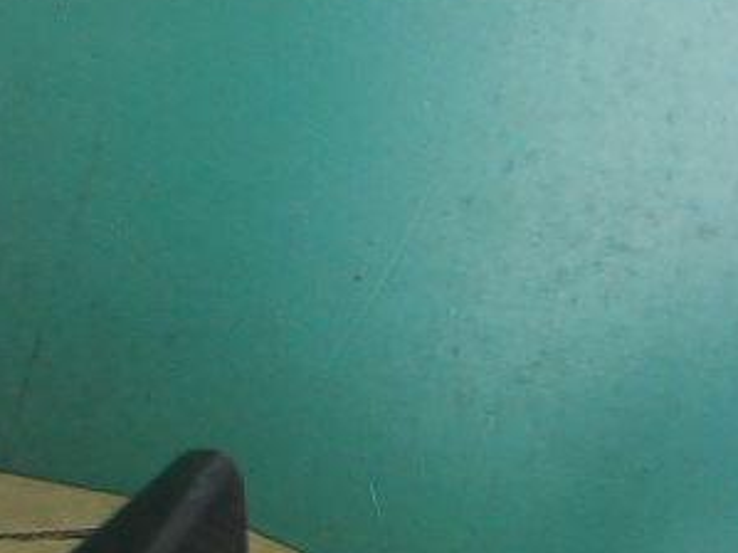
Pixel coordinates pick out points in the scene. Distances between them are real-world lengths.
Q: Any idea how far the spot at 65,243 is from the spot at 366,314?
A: 3.3 inches.
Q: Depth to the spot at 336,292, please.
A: 12.1 inches.
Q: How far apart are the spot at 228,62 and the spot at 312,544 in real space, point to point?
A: 4.9 inches.
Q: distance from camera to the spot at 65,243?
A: 13.0 inches.
